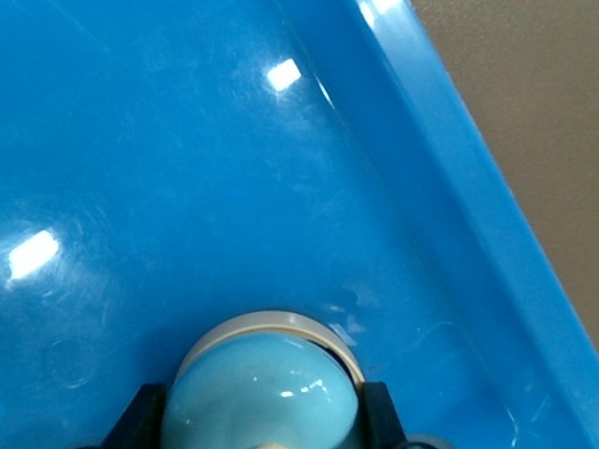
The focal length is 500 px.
Give the 3D distance separating point (459, 412) and point (501, 294).
about 2.1 in

Camera-to-point (155, 260) range?
about 6.1 in

Next, the distance between point (175, 352) and point (396, 278).
about 2.9 in

